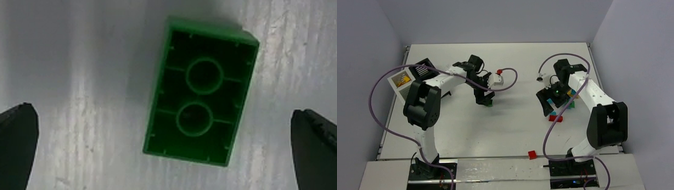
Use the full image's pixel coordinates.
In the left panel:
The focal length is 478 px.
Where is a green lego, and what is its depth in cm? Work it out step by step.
Position in the image: (202, 90)
Opposite edges: (188, 160), (214, 26)
Span in pixels = √((214 - 188)² + (160 - 26)²) = 136 px
Actual span ≈ 5.0 cm
Depth = focal length × actual span / span in pixels = 478 × 5.0 / 136 = 17.6 cm
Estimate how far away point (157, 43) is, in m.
0.179
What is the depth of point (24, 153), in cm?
14.1
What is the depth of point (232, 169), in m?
0.197
